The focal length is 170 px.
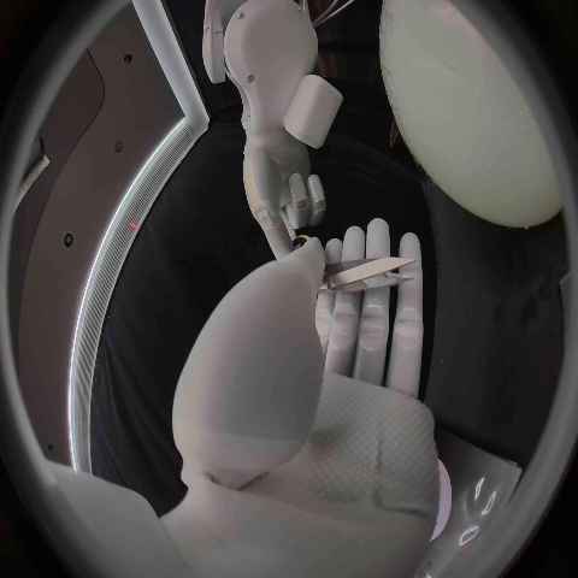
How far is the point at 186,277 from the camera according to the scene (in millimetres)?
655

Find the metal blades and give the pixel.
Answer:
(373, 271)

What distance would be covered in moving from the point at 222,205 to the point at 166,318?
0.509m

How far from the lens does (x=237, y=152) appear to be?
85.6 centimetres

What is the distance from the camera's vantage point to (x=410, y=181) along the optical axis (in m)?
0.605

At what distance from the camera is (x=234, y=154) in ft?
2.808

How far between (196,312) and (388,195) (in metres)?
0.900

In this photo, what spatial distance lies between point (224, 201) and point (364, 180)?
673mm

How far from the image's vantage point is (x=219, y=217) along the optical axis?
71.6 cm

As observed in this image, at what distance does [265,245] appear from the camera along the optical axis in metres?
0.626

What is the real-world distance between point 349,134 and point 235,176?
0.672 metres

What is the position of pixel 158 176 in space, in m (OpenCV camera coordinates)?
(-0.972, -0.659, 0.866)

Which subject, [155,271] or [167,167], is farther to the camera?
[167,167]

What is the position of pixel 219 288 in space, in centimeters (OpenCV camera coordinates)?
(-27.7, 0.1, 60.8)

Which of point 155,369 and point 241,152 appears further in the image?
point 241,152

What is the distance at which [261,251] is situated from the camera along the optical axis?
618mm

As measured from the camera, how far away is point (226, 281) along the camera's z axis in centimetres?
61.2

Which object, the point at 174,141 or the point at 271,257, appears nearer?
the point at 271,257
